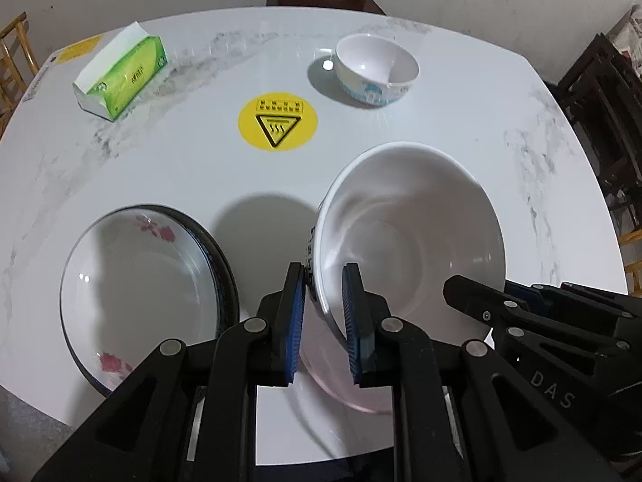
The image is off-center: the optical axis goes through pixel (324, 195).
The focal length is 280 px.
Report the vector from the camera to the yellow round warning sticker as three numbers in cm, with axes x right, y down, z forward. (-5.9, -9.6, 33.1)
